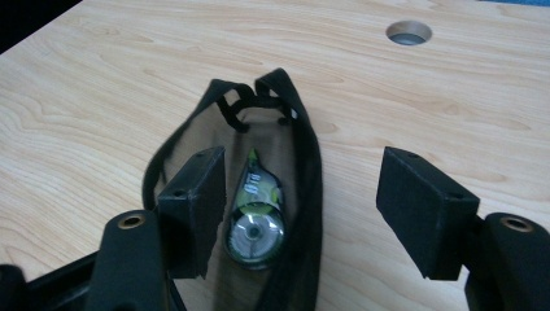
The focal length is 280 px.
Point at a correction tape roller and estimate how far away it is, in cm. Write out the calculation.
Location: (256, 214)
Edges: (250, 267), (268, 171)
Size in the image = √((268 - 250)² + (267 - 171)²) = 98 px
True size ≈ 7.5 cm
Distance = focal length · true size / size in the image = 280 · 7.5 / 98 = 21.4 cm
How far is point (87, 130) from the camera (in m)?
0.309
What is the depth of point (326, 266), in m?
0.195
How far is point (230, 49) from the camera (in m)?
0.357
